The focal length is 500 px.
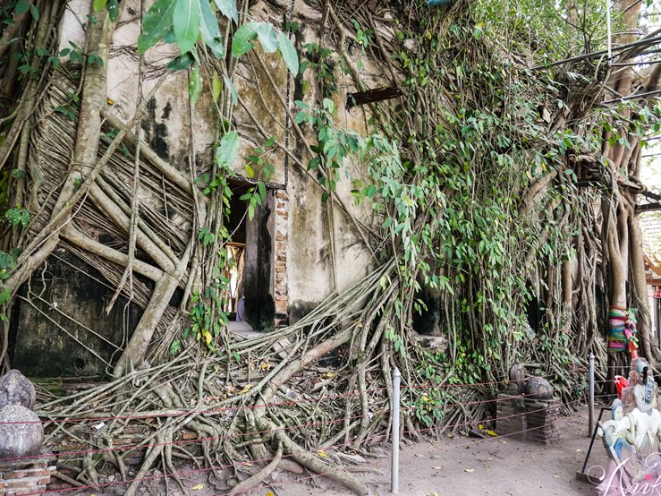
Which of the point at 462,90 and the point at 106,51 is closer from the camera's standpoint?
the point at 106,51

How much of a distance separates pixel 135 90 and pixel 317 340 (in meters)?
2.64

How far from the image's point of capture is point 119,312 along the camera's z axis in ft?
12.3

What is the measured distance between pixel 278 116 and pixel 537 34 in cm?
395

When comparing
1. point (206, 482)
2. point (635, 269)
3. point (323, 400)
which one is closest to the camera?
point (206, 482)

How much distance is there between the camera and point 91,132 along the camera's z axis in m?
3.68

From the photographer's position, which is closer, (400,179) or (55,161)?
(55,161)

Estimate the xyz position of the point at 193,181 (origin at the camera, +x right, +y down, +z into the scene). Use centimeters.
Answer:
(-110, -54, 401)

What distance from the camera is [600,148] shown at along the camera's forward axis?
6.46 metres

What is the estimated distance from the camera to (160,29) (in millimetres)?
1549

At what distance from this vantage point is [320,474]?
3428mm

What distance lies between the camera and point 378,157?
4469 millimetres

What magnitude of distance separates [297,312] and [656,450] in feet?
9.94

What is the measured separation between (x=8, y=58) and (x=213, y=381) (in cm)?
296

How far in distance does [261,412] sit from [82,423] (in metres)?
1.22

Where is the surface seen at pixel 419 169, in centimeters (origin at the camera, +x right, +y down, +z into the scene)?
(90, -79, 507)

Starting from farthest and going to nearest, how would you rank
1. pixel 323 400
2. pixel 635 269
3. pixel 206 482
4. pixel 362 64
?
pixel 635 269
pixel 362 64
pixel 323 400
pixel 206 482

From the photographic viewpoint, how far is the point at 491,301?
17.6 ft

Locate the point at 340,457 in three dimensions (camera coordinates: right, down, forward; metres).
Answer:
(0.08, 1.62, 3.86)

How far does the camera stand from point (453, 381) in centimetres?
516

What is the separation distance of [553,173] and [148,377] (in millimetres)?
4995

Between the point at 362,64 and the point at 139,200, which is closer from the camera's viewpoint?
the point at 139,200

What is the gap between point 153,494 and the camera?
3.10 m
